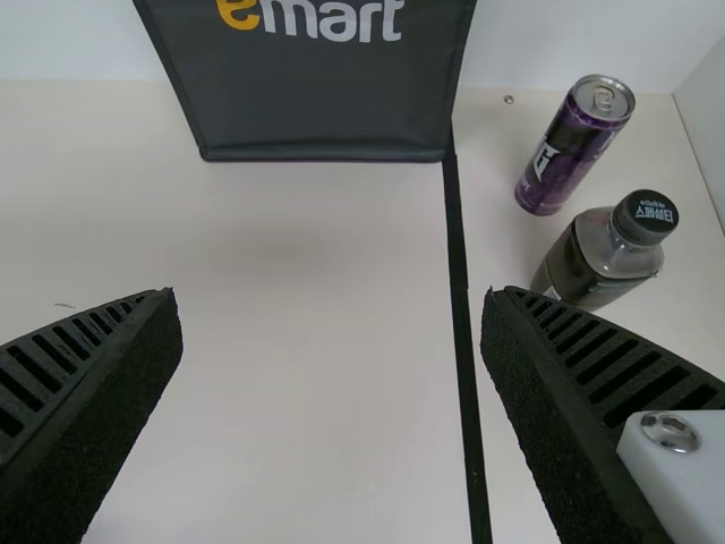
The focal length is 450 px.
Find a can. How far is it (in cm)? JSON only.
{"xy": [573, 146], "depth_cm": 40.8}
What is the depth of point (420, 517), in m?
0.379
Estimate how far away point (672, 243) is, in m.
0.499
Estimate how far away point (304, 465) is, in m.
0.395
